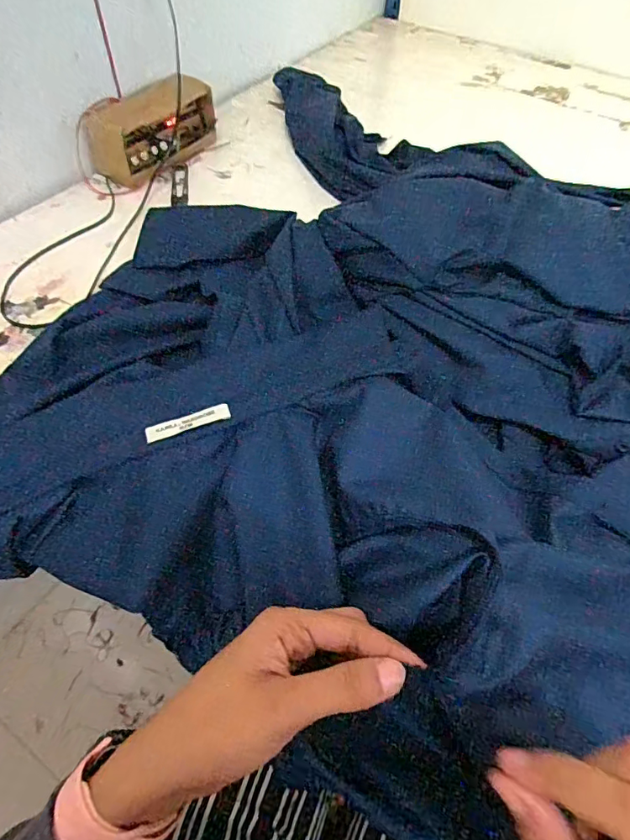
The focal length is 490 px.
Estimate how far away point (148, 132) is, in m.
0.65
